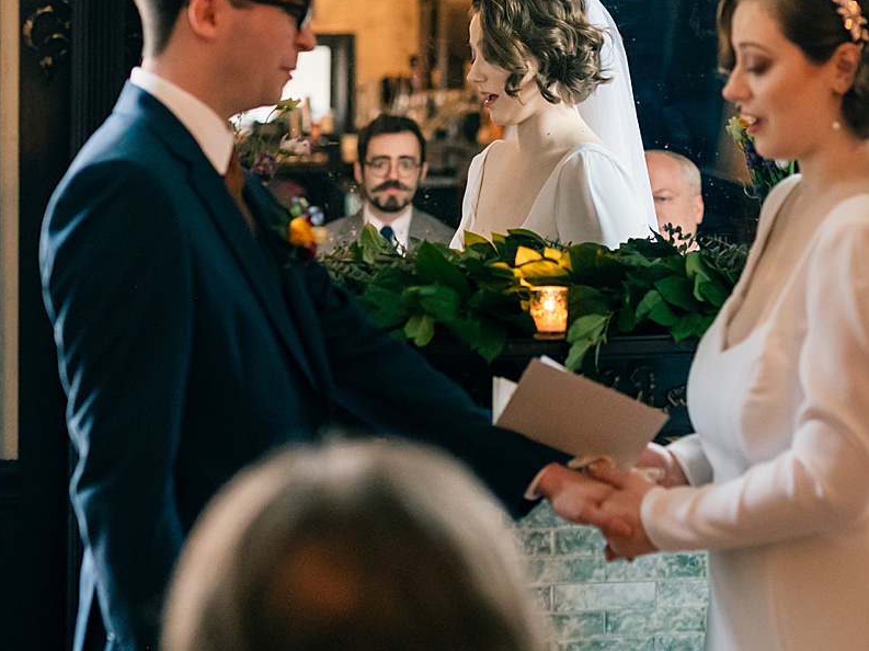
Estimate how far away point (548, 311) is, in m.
2.81
